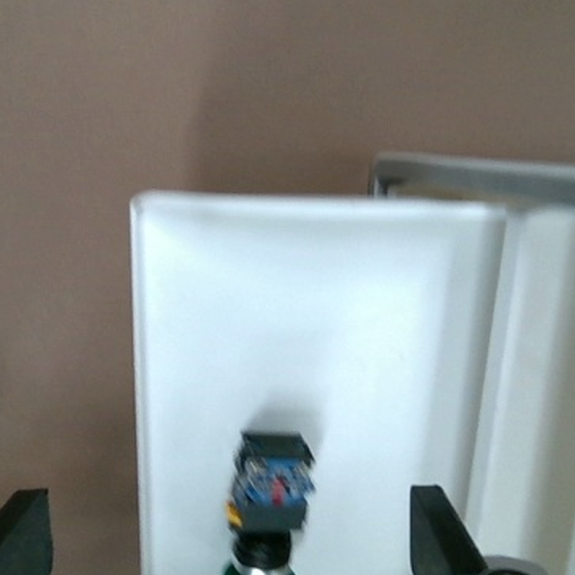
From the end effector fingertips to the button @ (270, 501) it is 13.4 centimeters.
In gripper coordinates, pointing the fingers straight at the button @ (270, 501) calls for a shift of 1.2 centimeters right and 6.1 centimeters down.
